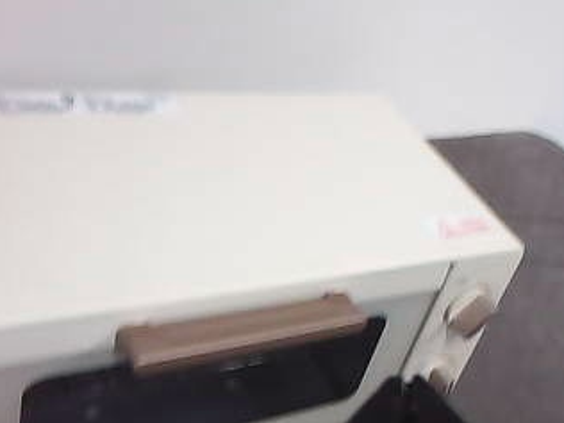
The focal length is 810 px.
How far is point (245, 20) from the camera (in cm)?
79.6
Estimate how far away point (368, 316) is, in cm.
52.3
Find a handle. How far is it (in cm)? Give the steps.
Pixel: (209, 338)
Opposite edges: (123, 352), (362, 314)
Size in pixels = sqrt((362 - 123)^2 + (352 - 314)^2) = 242 px
Real size ≈ 13.6 cm
Distance from the camera = focal length * real size / size in pixels = 810 * 13.6 / 242 = 45.5 cm
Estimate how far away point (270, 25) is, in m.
0.817
